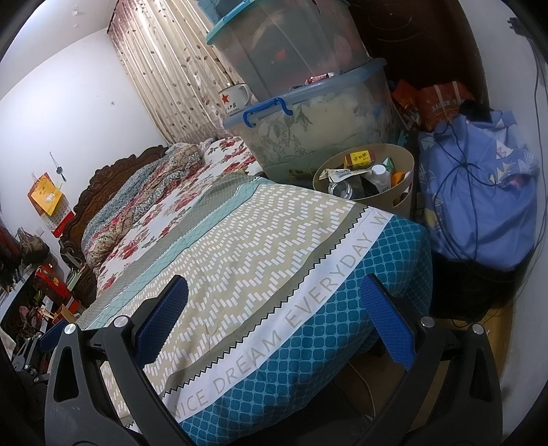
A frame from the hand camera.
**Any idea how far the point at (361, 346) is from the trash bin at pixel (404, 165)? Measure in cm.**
A string stretched from the point at (361, 346) to the trash bin at pixel (404, 165) would measure 35.7 centimetres.

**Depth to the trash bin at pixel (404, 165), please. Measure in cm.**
The estimated depth of the trash bin at pixel (404, 165) from the camera is 36.7 centimetres.

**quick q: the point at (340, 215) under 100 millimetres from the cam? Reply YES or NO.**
NO

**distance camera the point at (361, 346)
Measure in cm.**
Looking through the camera, the point at (361, 346) is about 18.6 centimetres away.

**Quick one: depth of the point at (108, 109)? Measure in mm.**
The camera is separated from the point at (108, 109) by 1662 millimetres.

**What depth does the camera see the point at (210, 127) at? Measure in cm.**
The point at (210, 127) appears at a camera distance of 167.3 centimetres.

